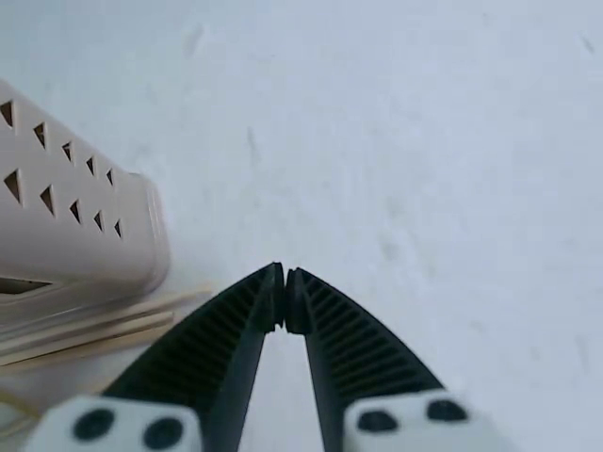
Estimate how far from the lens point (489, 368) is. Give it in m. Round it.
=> 0.22 meters.
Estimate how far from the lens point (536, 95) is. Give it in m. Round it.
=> 0.25 meters.
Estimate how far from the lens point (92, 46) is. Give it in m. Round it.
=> 0.30 meters.
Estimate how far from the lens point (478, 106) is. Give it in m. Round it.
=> 0.26 meters.
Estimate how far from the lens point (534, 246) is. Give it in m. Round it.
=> 0.23 meters.
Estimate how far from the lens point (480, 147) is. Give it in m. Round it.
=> 0.25 meters.
